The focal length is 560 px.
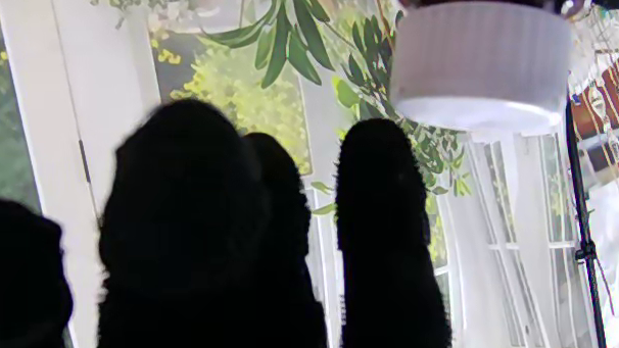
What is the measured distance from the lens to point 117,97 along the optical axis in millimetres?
509

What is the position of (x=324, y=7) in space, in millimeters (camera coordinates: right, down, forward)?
(16, -212, 727)

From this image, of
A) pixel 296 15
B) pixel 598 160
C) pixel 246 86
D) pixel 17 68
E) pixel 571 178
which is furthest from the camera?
pixel 598 160

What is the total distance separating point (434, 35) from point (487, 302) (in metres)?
0.966

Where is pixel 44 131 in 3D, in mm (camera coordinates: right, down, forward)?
(-229, -38, 458)

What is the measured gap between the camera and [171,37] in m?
0.550

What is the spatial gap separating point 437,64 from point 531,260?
3.681ft

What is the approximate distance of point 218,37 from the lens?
0.593 meters

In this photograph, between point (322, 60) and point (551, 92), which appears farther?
point (322, 60)

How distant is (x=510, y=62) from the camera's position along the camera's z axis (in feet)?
0.332

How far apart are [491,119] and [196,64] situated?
0.498m

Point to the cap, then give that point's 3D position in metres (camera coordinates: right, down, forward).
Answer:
(479, 65), at (0.029, -0.019, 0.102)

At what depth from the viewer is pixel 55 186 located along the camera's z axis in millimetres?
465

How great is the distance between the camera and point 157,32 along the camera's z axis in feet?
1.769

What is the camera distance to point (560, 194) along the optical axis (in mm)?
1242

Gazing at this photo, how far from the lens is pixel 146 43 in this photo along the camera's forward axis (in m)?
0.530

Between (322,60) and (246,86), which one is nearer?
(246,86)

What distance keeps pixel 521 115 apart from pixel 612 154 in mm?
2311
